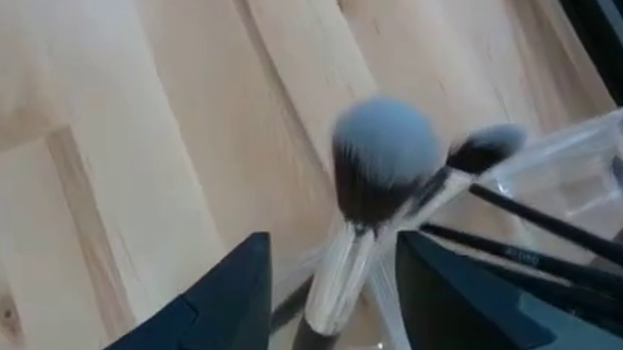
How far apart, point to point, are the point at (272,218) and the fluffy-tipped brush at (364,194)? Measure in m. approximately 0.116 meters
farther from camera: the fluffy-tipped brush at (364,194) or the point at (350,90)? the point at (350,90)
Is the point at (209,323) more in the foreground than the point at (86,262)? yep
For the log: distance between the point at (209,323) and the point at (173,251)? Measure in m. approximately 0.144 meters
